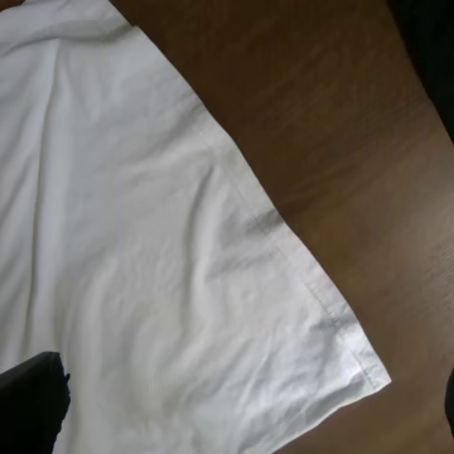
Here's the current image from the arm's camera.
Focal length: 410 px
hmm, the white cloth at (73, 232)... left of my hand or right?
left
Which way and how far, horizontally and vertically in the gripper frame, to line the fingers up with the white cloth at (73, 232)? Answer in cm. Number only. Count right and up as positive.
(-16.2, -8.3)
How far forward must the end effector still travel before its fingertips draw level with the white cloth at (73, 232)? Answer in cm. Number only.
25.0
